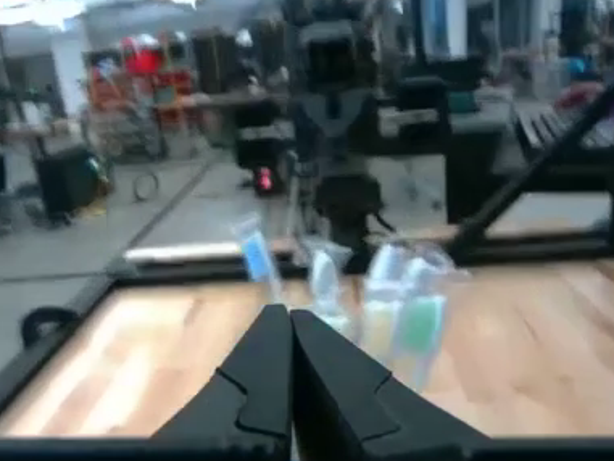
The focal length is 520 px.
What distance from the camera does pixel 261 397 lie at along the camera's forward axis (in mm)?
67

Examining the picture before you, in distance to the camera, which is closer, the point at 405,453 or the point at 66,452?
the point at 66,452

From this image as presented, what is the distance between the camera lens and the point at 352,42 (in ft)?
1.66

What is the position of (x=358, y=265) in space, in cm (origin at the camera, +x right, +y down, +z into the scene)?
(6.4, 4.5, 69.2)

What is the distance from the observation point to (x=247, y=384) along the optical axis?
70 mm

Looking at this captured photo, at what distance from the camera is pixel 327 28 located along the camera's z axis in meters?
0.51

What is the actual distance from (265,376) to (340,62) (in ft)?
1.50

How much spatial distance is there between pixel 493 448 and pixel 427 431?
2.5cm

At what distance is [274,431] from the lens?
0.06m

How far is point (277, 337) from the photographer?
8.9 cm

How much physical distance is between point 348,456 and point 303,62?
0.46 m

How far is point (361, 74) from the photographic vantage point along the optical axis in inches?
19.76

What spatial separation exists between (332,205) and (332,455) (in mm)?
400

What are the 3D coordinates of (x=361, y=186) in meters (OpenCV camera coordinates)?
(0.047, -0.040, 0.480)

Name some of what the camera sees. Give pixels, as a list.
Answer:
- toothbrush heads (382, 292)

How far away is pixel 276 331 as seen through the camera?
0.304ft
